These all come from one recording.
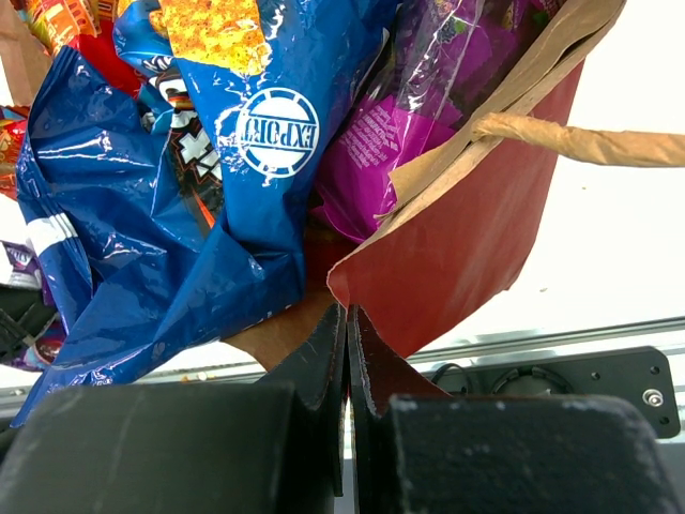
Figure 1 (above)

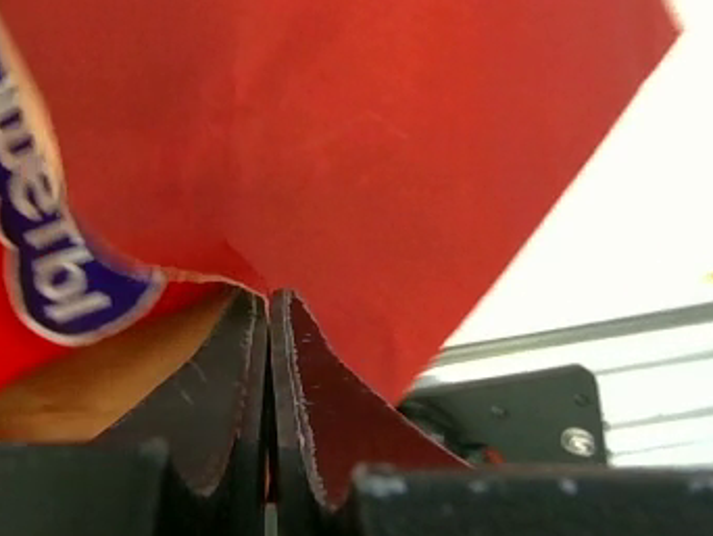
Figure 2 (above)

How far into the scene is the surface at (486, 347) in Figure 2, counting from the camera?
420 mm
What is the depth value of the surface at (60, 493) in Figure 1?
29 mm
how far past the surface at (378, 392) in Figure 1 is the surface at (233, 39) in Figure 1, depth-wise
59 mm
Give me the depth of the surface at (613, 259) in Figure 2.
416 mm
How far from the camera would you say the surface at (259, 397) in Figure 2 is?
98 mm
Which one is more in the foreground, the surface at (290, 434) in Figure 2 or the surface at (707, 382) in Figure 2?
the surface at (290, 434) in Figure 2
